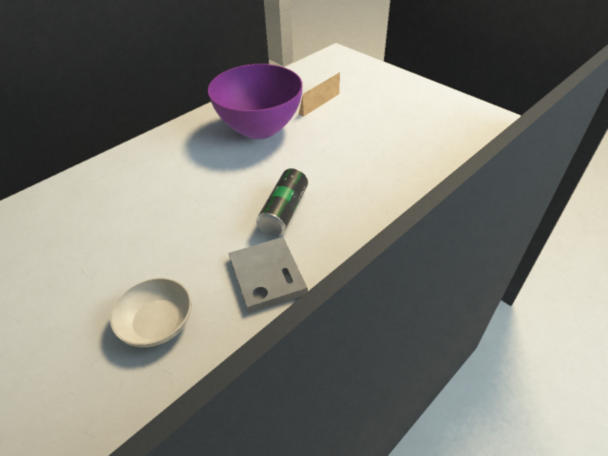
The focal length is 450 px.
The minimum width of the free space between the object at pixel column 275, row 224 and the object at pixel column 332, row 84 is 25.1 cm.
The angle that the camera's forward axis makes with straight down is 44°.
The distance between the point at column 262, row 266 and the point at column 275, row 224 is 7.9 cm.
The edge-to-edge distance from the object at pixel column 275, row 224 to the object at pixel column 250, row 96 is 12.3 cm.
